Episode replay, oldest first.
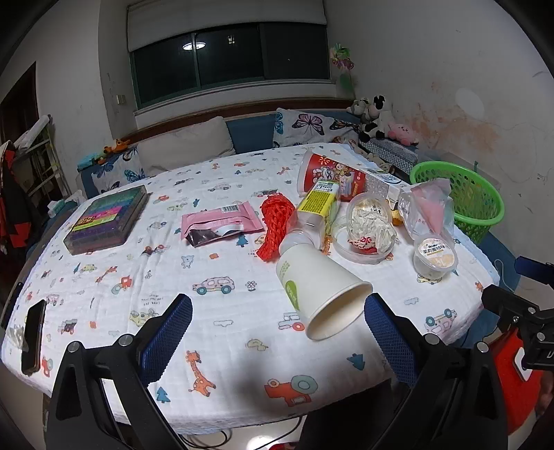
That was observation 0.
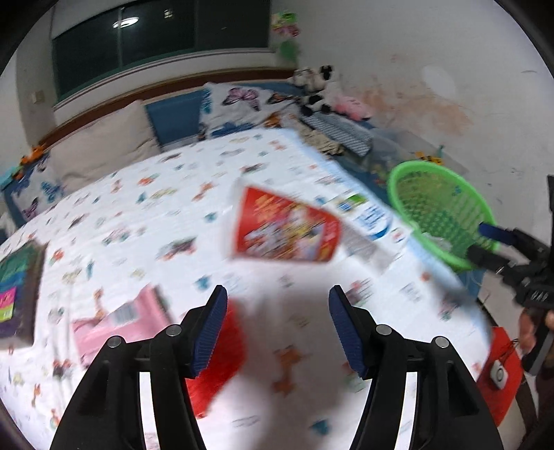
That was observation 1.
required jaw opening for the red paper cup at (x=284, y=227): 64 millimeters
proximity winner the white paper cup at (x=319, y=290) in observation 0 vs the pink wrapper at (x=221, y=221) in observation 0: the white paper cup
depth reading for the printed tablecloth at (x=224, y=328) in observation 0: 206 millimeters
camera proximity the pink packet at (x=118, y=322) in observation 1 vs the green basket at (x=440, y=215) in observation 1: the pink packet
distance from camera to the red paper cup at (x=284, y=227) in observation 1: 200 millimeters
